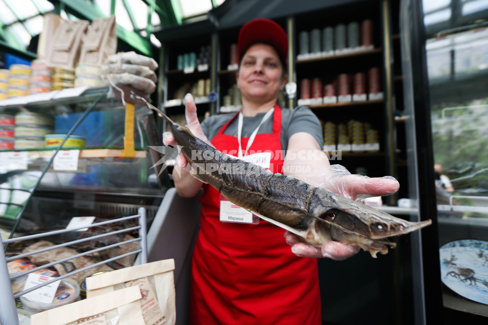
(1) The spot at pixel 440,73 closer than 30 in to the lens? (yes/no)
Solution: No
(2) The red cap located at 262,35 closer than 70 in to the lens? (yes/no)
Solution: Yes
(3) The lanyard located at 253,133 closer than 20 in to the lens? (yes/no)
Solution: No
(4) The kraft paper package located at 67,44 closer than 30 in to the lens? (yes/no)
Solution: No
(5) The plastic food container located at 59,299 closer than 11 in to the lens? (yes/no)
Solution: No
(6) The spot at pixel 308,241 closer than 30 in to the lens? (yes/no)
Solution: Yes
